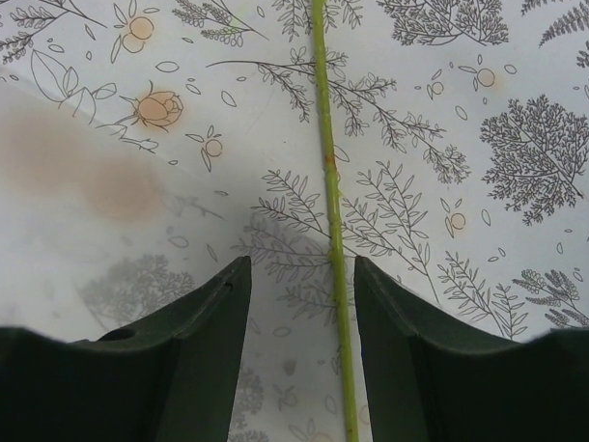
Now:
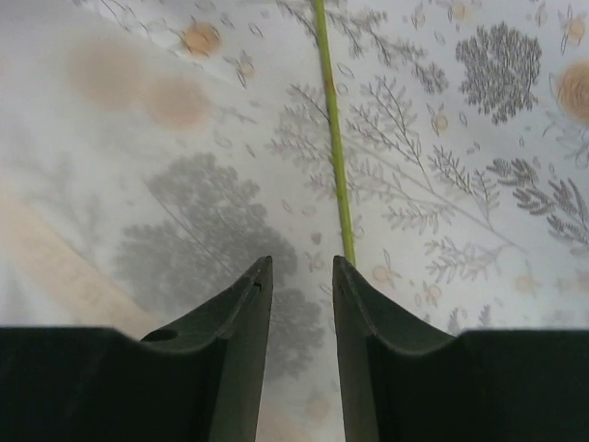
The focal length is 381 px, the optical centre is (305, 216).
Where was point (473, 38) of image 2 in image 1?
[504, 114]
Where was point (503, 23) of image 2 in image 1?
[543, 96]
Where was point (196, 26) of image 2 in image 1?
[154, 93]
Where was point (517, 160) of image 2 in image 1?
[552, 272]
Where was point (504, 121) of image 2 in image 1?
[539, 221]
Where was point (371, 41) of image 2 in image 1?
[374, 115]
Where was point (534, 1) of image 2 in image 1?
[584, 69]
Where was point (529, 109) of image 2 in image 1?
[571, 206]
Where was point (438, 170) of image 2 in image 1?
[451, 283]
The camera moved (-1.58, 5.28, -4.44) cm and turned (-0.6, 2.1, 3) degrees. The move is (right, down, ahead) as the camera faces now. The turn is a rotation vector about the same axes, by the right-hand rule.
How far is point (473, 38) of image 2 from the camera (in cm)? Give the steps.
Same point in image 1: (504, 114)
Lens distortion: small
With the camera's turn undone = (504, 114) rotated by (0.6, -2.1, -3) degrees = (482, 102)
Disparity in y = 102 - 38 = 64 px
Pixels from centre = 102 - 216 = -114 px
Depth = (focal length * move down - pixels from centre * move ahead) / disparity = (381 * 5.28 - (-114) * (-4.44)) / 64 = (2011.68 - 506.16) / 64 = 1505.52 / 64 = 23.5 cm
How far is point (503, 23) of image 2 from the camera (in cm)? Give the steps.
Same point in image 1: (543, 96)
Lens distortion: small
With the camera's turn undone = (543, 96) rotated by (0.6, -2.1, -3) degrees = (518, 83)
Disparity in y = 83 - 23 = 60 px
Pixels from centre = 83 - 216 = -133 px
Depth = (focal length * move down - pixels from centre * move ahead) / disparity = (381 * 5.28 - (-133) * (-4.44)) / 60 = (2011.68 - 590.52) / 60 = 1421.16 / 60 = 23.7 cm
